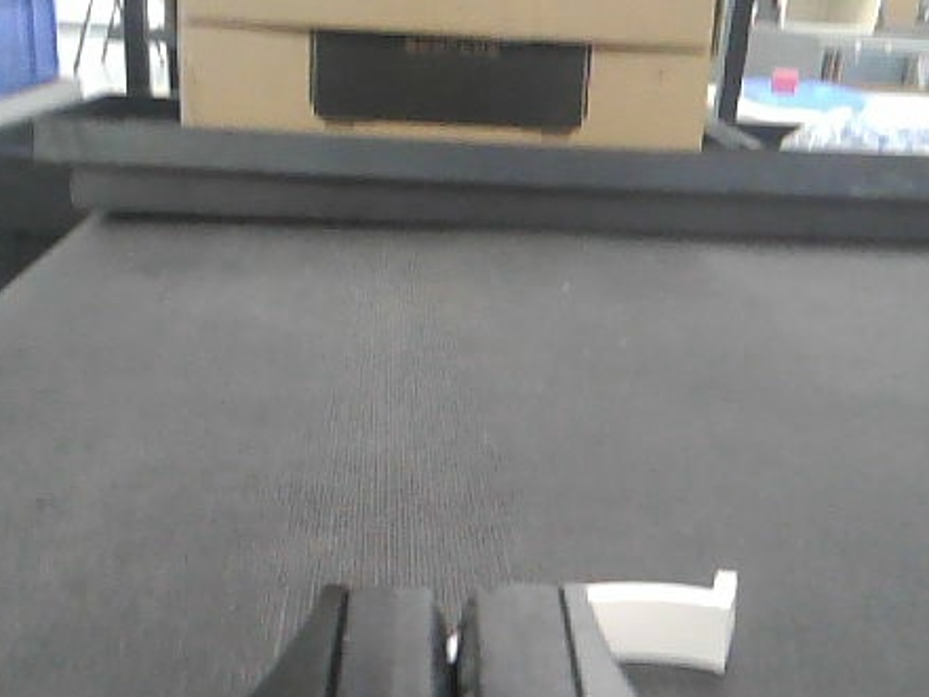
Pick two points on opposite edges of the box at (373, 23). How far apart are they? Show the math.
True size ≈ 44.7 cm
Opposite edges: (182, 23), (713, 23)
Size in the image = 713 - 182 = 531 px
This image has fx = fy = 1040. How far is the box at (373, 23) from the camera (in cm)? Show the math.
Depth = focal length · true size / size in the image = 1040 · 44.7 / 531 = 87.5 cm
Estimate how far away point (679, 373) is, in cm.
62.2
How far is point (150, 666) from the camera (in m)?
0.356
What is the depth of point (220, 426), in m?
0.530
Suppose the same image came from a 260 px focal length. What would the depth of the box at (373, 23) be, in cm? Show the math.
Depth = focal length · true size / size in the image = 260 · 44.7 / 531 = 21.9 cm
